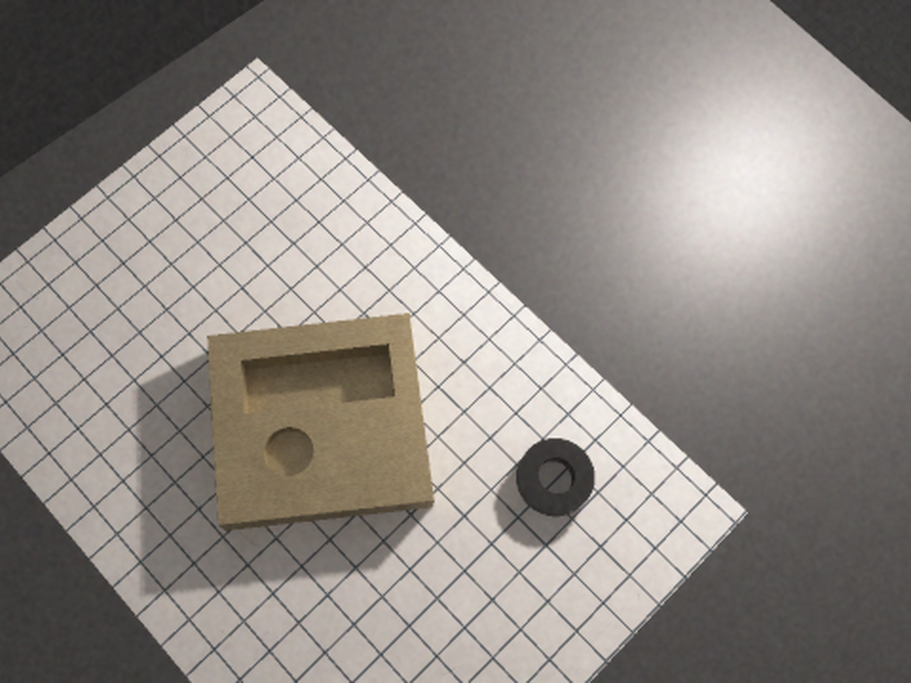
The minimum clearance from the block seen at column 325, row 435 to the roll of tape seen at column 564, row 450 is 8 centimetres.
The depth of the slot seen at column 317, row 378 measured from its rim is 3 centimetres.
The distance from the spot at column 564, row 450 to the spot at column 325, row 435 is 21 centimetres.
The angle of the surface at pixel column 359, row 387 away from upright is 90 deg.
